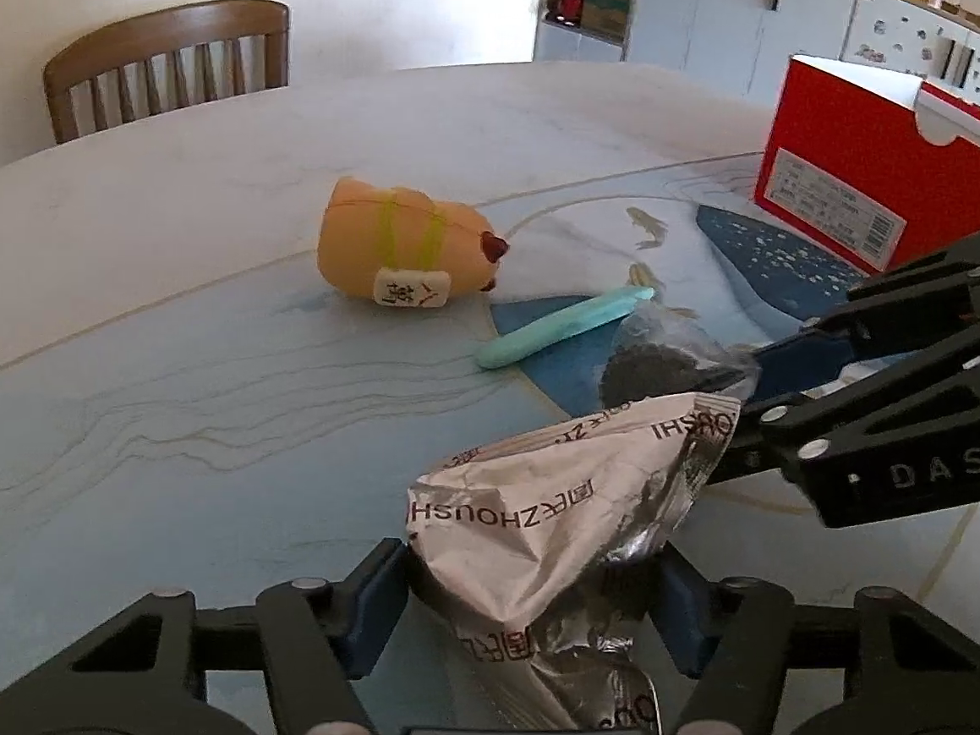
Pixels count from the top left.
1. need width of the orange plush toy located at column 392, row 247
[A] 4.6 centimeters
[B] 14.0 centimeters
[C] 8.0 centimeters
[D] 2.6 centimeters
A
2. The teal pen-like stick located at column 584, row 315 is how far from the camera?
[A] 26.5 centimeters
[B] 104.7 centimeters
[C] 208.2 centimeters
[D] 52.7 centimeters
A
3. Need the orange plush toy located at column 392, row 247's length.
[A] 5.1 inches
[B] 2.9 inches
B
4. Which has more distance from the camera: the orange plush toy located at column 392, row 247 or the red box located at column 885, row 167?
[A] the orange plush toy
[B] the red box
B
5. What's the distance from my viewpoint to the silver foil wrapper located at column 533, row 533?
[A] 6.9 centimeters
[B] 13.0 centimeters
B
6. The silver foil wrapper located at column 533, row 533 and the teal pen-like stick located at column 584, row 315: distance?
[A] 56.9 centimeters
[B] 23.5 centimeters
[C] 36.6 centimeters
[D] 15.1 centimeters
D
